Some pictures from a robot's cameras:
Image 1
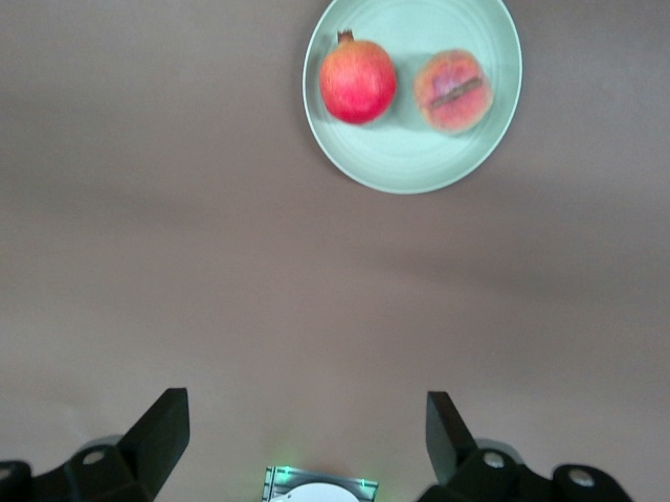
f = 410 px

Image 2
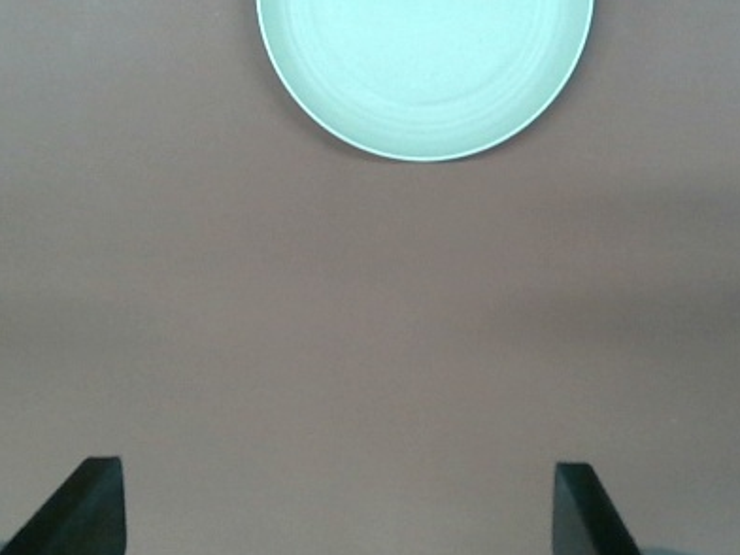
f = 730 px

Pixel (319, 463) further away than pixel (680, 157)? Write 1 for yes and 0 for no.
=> 1
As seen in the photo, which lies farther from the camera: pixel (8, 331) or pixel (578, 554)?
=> pixel (8, 331)
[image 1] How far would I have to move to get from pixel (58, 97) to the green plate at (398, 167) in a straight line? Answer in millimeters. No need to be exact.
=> ~402 millimeters
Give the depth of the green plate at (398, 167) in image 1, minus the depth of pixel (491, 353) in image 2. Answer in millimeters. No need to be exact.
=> -104 millimeters
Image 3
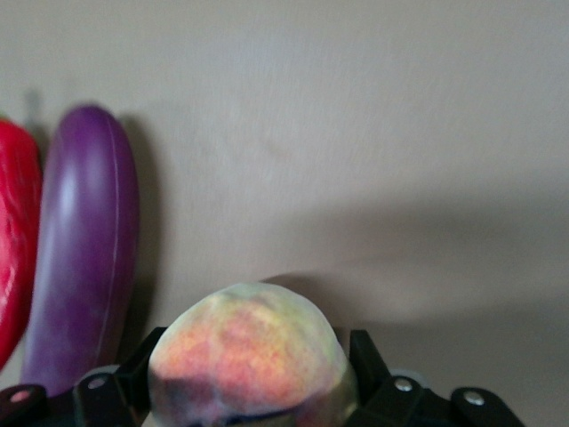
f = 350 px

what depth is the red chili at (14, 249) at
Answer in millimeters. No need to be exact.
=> ~172 millimeters
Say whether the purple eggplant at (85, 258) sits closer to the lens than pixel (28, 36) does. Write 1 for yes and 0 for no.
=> 1
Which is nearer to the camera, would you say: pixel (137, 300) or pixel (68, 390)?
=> pixel (68, 390)
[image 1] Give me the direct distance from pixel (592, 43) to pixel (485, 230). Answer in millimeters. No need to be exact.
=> ~224 millimeters
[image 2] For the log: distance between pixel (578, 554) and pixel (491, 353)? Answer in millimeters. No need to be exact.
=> ~446 millimeters
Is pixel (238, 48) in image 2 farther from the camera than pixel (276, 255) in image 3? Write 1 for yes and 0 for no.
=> 1
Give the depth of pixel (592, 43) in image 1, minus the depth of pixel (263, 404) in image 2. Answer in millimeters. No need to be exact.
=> -180 millimeters
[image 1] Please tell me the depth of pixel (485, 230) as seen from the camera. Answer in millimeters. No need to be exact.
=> ~502 millimeters
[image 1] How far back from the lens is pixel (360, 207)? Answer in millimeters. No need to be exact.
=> ~499 millimeters
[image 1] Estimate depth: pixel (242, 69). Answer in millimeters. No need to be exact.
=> ~443 millimeters
